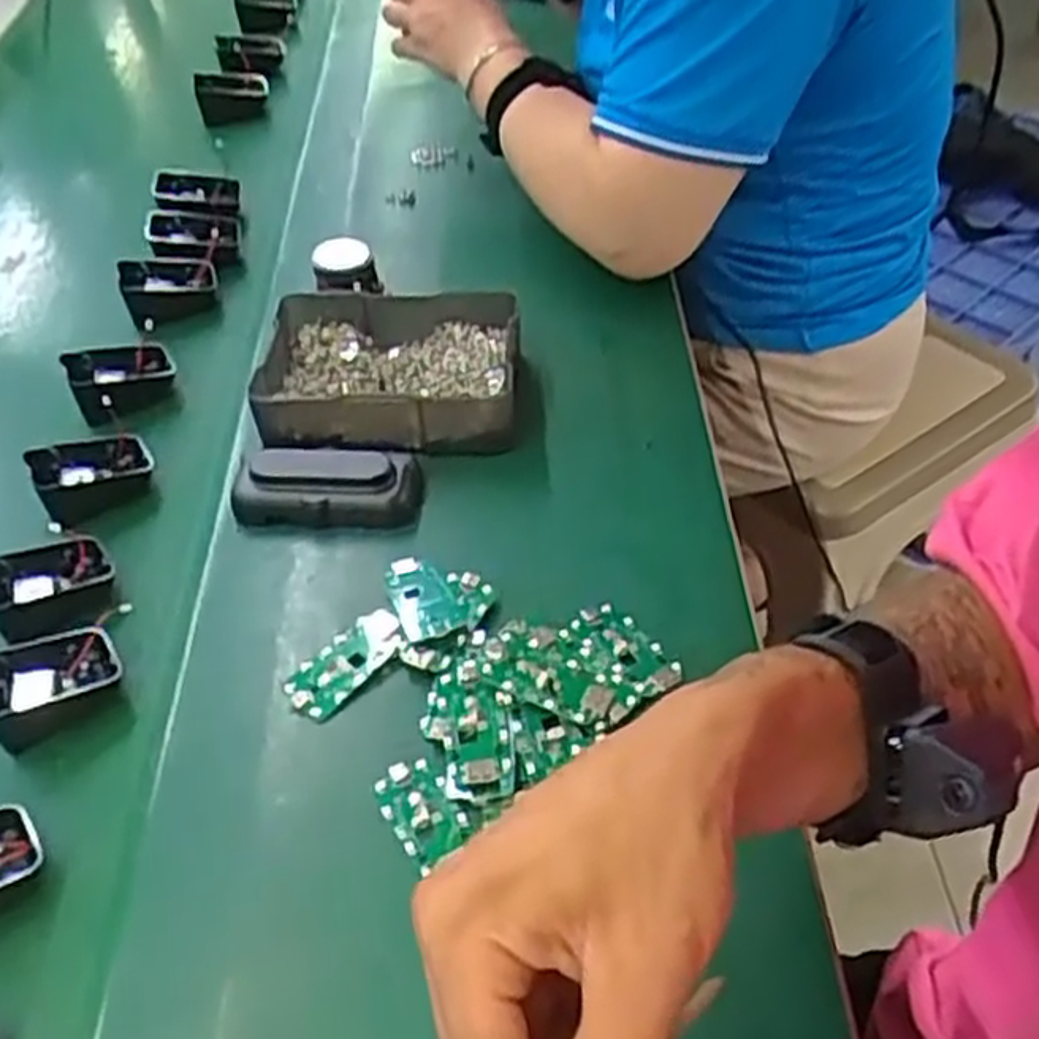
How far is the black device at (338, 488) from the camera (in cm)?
61.9
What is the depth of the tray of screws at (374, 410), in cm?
68.6
